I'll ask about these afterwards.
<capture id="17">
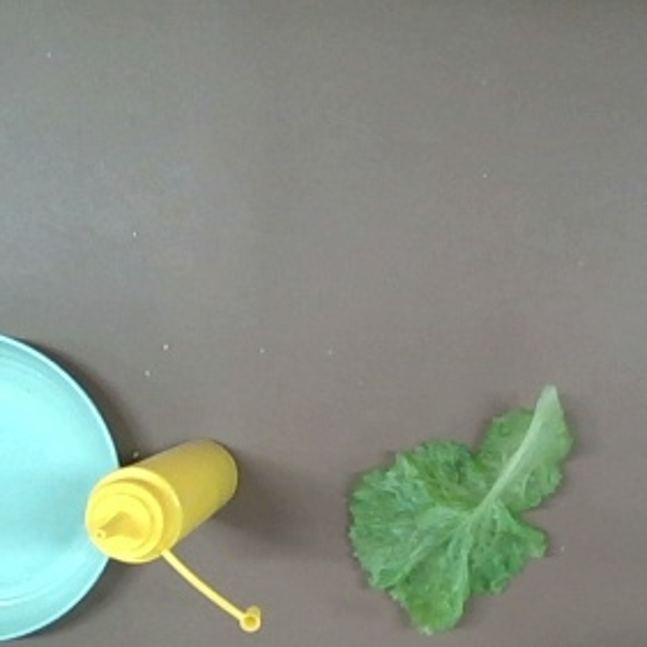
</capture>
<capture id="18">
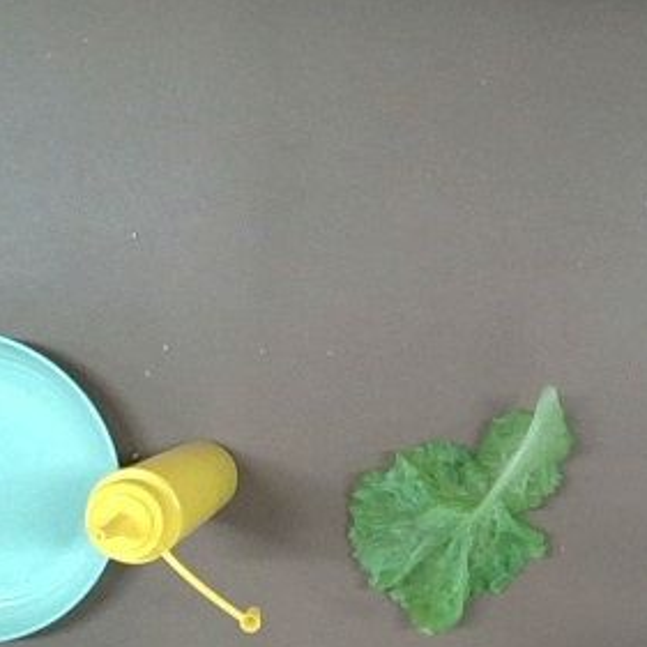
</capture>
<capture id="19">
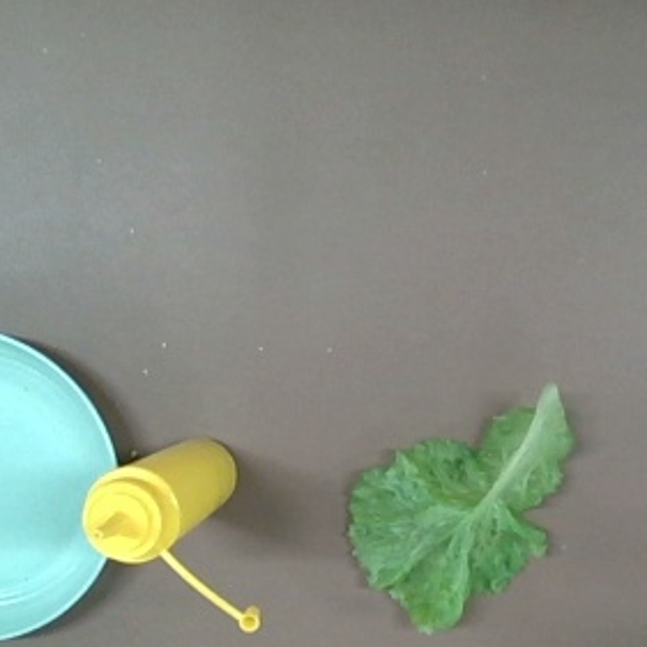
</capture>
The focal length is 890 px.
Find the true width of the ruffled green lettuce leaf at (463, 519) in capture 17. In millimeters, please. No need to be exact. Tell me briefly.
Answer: Probably around 139 millimetres.
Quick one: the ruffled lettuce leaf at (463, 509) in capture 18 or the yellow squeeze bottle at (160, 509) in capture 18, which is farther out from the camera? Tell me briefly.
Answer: The ruffled lettuce leaf.
